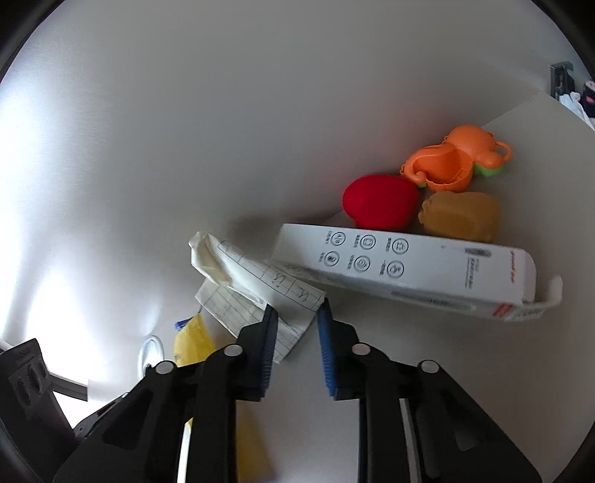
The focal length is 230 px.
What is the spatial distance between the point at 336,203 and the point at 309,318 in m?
0.083

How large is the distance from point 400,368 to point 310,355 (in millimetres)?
63

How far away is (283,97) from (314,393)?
6.27 inches

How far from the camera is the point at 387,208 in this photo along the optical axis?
0.374 feet

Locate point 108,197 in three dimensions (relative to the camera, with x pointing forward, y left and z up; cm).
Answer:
(10.0, 11.6, 3.2)

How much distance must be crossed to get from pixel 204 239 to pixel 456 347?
0.502ft

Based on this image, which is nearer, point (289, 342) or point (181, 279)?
point (289, 342)

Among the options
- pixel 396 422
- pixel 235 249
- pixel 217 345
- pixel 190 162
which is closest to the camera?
pixel 396 422

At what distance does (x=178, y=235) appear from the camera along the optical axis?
5.51 inches

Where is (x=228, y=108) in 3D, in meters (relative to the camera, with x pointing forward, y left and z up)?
(0.092, 0.034, 0.070)

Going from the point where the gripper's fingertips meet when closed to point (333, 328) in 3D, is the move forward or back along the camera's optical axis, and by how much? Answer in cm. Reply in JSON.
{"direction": "back", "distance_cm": 3.5}

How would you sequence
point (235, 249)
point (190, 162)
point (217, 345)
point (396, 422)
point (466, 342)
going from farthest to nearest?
point (217, 345) → point (235, 249) → point (190, 162) → point (466, 342) → point (396, 422)

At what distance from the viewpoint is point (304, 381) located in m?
0.117

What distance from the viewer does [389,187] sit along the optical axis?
0.118 metres

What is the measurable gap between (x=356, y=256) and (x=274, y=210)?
0.068 meters

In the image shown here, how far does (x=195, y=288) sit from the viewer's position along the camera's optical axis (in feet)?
0.601

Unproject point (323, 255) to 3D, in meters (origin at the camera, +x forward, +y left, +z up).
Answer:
(0.115, -0.013, -0.002)

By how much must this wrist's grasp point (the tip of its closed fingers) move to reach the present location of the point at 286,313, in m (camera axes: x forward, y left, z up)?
(-0.012, 0.007, 0.003)

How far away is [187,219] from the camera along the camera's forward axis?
0.439 ft

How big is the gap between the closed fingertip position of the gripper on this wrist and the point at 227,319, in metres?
0.048

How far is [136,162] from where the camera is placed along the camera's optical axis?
94 mm

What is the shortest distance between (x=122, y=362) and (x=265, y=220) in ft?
0.981

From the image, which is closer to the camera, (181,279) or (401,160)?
(401,160)

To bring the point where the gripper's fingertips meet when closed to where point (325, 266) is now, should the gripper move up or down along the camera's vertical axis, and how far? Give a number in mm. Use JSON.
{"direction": "up", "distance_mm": 29}

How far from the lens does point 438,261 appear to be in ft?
0.277

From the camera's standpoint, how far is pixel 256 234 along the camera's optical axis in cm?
15.9

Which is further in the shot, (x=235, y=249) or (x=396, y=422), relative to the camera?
(x=235, y=249)
